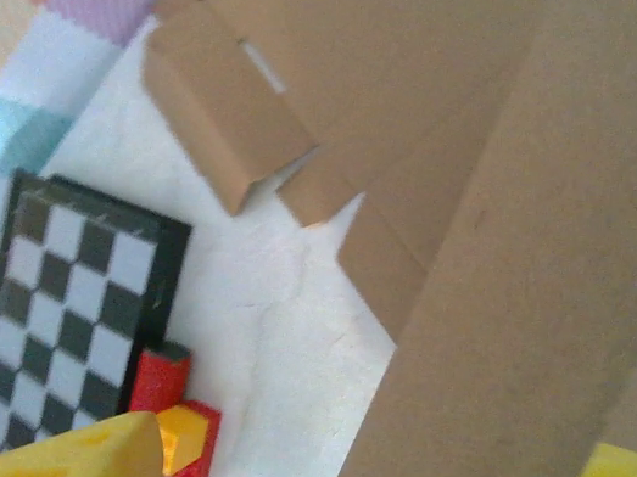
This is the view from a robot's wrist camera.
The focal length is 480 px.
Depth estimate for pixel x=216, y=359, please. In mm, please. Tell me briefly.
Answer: It's roughly 387 mm from the lens.
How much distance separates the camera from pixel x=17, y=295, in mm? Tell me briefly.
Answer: Approximately 422 mm.
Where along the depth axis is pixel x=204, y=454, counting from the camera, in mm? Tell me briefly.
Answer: Pixel x=204, y=454 sits about 374 mm away.
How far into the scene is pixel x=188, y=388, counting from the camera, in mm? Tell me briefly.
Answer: 397 mm.
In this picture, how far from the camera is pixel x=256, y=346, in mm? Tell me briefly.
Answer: Its depth is about 373 mm.
